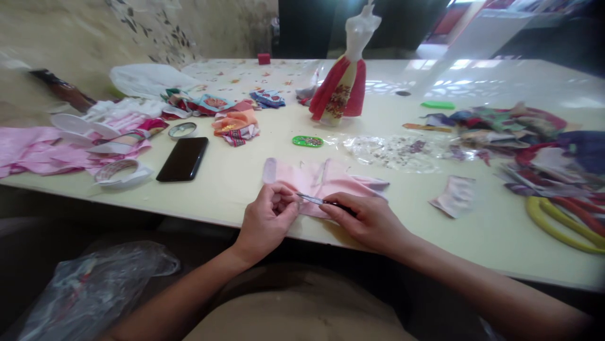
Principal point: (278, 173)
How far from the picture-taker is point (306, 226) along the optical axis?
0.241 metres

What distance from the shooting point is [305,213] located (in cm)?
25.6

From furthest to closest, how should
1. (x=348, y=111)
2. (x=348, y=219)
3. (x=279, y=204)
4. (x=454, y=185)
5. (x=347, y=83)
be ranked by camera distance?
(x=348, y=111), (x=347, y=83), (x=454, y=185), (x=279, y=204), (x=348, y=219)

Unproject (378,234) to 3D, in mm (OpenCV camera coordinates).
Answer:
(115, 93, 170)

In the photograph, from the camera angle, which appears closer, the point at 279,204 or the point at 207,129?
the point at 279,204

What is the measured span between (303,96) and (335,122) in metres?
0.218

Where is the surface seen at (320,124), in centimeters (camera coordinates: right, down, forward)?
(12.1, -19.2, 43.3)

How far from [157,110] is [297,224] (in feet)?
2.004

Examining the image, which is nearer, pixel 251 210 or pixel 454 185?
pixel 251 210

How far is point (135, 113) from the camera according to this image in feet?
1.500

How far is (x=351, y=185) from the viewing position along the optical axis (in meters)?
0.277

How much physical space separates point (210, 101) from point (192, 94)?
0.683 ft

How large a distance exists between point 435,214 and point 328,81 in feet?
1.326

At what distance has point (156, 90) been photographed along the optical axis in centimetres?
56.3

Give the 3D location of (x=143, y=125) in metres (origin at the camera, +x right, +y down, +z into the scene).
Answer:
(-0.382, -0.176, 0.412)

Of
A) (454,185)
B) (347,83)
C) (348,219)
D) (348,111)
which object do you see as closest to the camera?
(348,219)

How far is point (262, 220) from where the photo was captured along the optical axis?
0.188 m

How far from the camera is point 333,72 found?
316 millimetres

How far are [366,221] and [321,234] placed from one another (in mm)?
85

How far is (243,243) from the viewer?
0.607 ft

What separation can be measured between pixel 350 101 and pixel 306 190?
333mm

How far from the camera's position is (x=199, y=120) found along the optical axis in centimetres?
47.3
